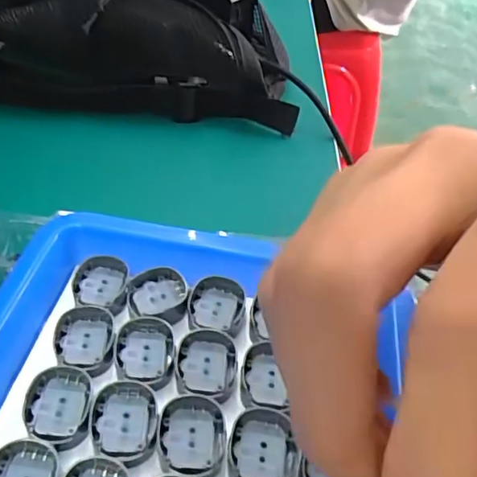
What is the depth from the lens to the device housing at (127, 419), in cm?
20.3
